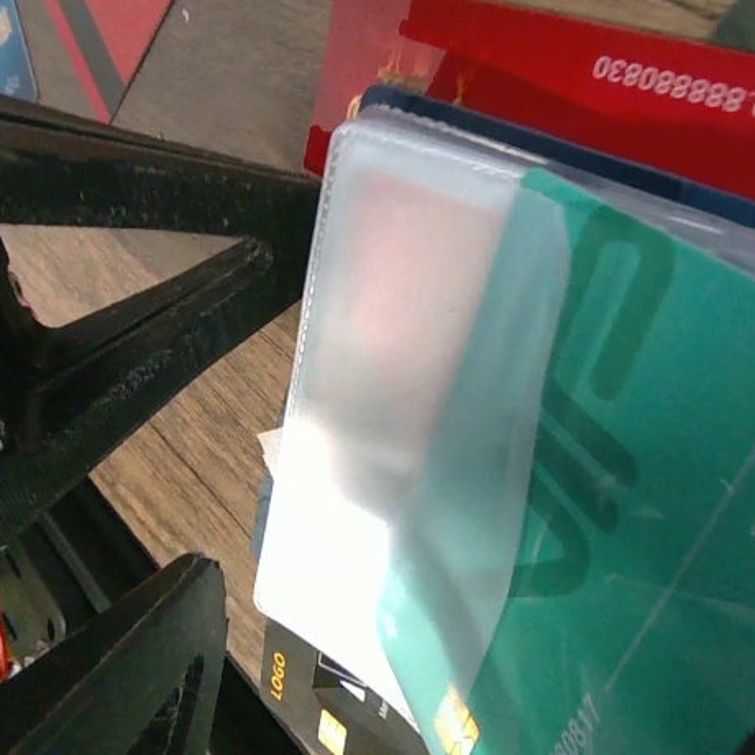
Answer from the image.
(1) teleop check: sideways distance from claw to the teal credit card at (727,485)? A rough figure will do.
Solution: For the teal credit card at (727,485): 3 cm to the right.
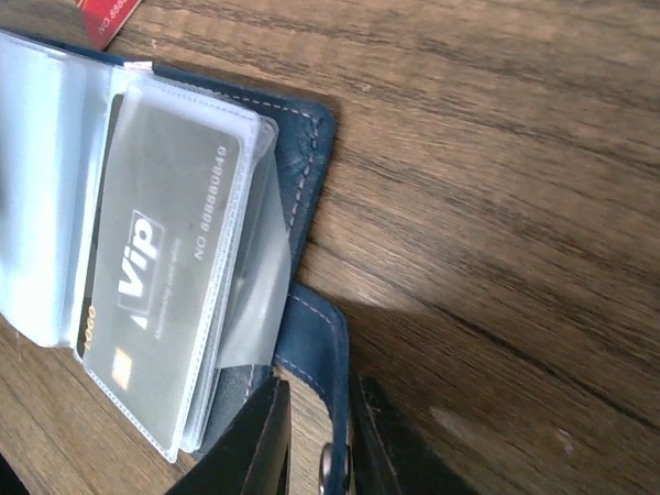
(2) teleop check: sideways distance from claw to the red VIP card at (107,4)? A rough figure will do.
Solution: For the red VIP card at (107,4): 6 cm to the left.
